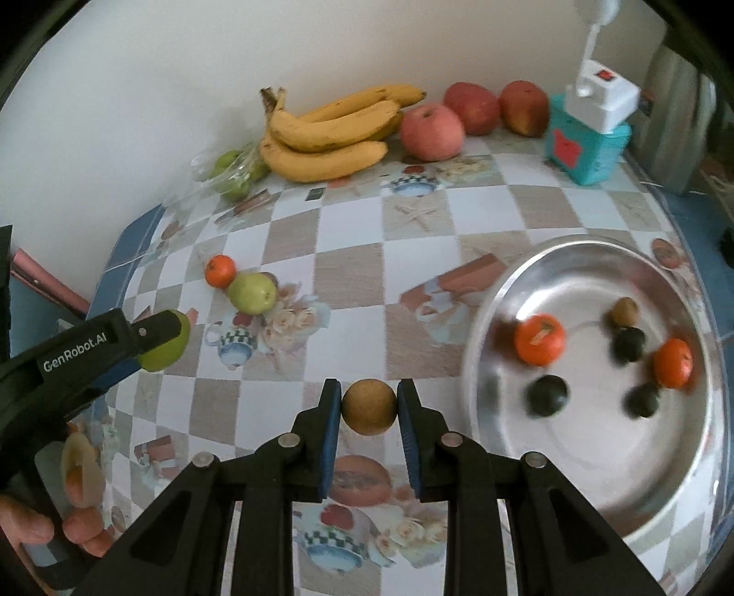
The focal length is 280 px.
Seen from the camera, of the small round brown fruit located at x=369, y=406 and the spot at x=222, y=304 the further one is the spot at x=222, y=304.
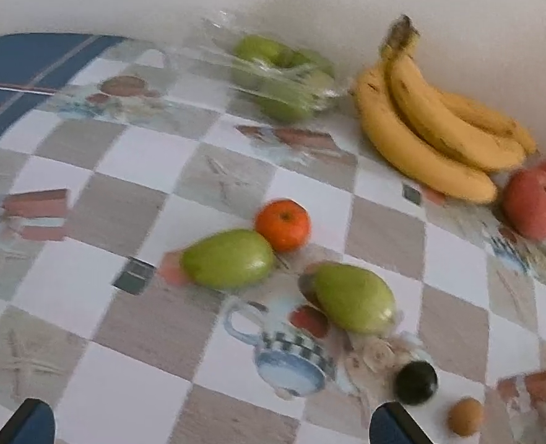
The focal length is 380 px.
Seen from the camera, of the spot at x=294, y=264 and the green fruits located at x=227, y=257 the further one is the spot at x=294, y=264.
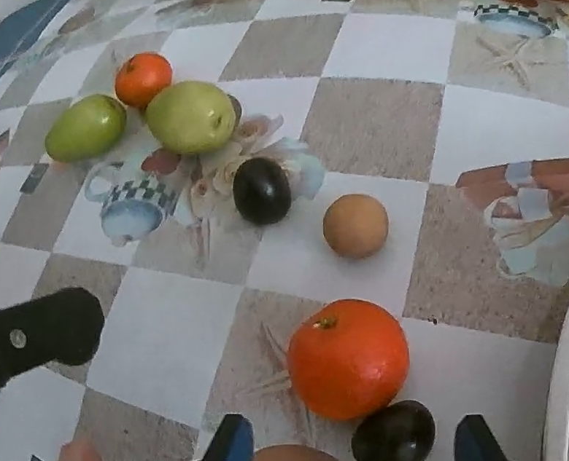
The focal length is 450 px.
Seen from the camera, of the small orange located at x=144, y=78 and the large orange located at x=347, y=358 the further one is the small orange.
